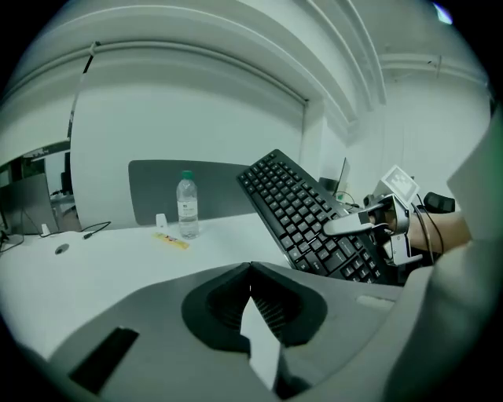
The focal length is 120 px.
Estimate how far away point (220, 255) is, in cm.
32.0
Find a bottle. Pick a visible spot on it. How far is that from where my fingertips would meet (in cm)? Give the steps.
Where the fingertips would meet: at (259, 255), depth: about 11.0 cm
Bottle: at (187, 206), depth: about 33.0 cm
Ahead = object depth - fingertip depth = 33.0 - 11.0 = 22.0 cm
Right of the fingertips: about -20.1 cm
Down from the fingertips: about -3.7 cm
Total distance = sqrt(ahead^2 + right^2 + down^2) = sqrt(22.0^2 + (-20.1)^2 + (-3.7)^2) = 30.0 cm
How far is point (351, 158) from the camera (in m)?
1.44
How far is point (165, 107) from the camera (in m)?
0.45
